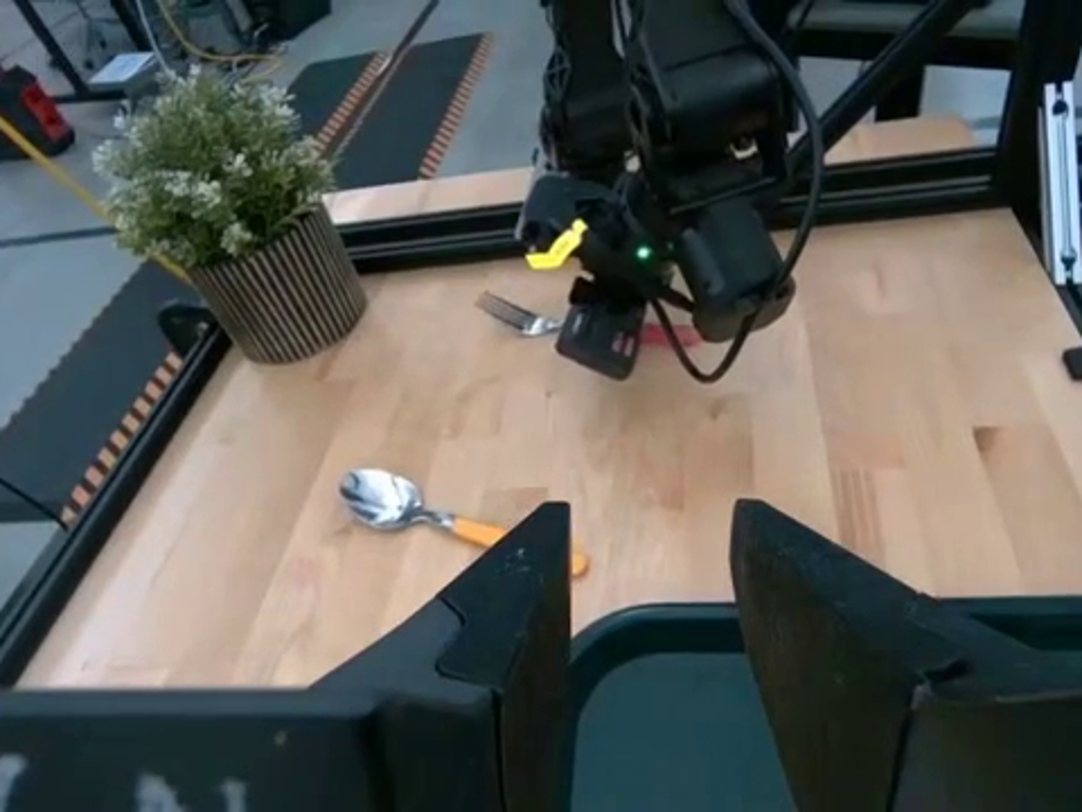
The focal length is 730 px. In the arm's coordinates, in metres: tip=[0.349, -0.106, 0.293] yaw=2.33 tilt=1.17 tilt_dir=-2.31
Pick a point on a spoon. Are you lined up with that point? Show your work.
Spoon: pixel (382, 495)
Spot straight below the gripper: below the picture
Offset right in the picture: about -0.199 m
Offset up in the picture: about 0.263 m
Picture right, in the arm's axes = (cos(yaw), sin(yaw)) = (cos(2.33), sin(2.33)) = (-0.688, 0.725)
Picture up, in the arm's axes = (-sin(yaw), cos(yaw)) = (-0.725, -0.688)
Move = offset right * picture right + offset up * picture up = -0.199 * (-0.688, 0.725) + 0.263 * (-0.725, -0.688) = (-0.054, -0.325) m
Target = tip + move = (0.349, -0.106) + (-0.054, -0.325) = (0.295, -0.431) m
Length of the move = sqrt((-0.054)^2 + (-0.325)^2) = 0.329 m
Lined up (within 0.02 m)? 0.329 >= 0.02, so no
